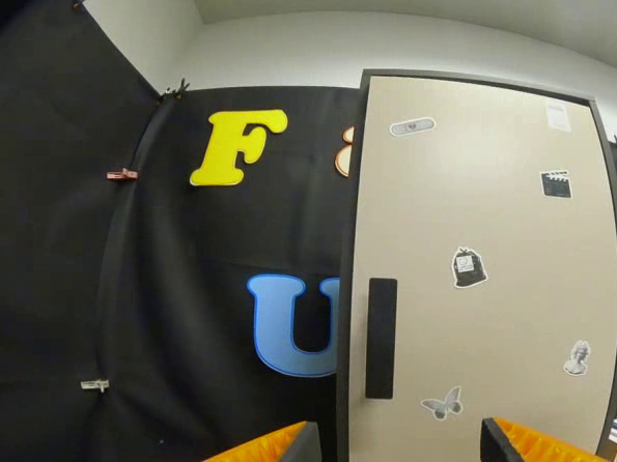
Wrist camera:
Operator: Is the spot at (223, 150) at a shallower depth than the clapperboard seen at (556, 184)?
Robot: no
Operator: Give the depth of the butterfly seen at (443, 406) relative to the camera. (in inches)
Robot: 12.8 inches
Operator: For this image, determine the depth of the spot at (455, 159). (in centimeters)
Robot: 40.4 centimeters
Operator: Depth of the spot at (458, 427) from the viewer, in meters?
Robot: 0.312 meters
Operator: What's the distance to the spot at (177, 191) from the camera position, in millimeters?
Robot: 1021 millimeters
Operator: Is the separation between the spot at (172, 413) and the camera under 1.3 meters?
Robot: yes
